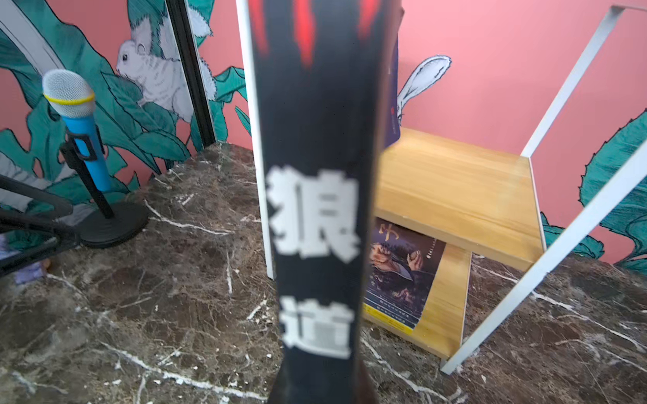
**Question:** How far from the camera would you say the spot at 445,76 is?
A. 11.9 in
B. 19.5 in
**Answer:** B

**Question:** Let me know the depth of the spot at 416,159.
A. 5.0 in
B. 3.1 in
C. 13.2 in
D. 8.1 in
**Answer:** C

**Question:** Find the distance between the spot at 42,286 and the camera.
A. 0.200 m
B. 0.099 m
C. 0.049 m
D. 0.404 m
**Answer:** D

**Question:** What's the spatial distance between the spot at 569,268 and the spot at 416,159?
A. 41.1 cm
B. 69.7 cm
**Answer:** A

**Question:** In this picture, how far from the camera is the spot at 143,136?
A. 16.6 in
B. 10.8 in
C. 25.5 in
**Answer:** C

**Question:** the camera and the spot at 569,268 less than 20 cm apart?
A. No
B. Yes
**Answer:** A

